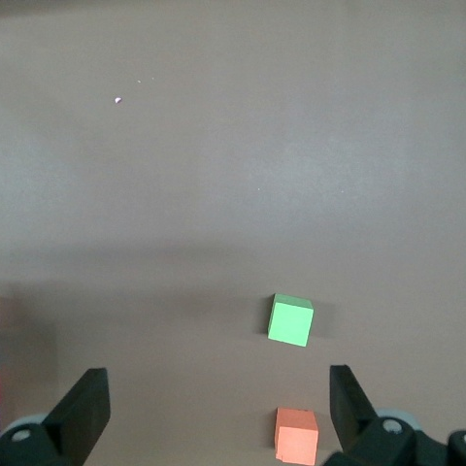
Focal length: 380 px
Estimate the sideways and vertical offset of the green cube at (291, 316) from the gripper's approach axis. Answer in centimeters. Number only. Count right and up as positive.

8.6, -11.3

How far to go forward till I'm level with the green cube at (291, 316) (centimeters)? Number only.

40.3

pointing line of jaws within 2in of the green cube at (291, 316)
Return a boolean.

False

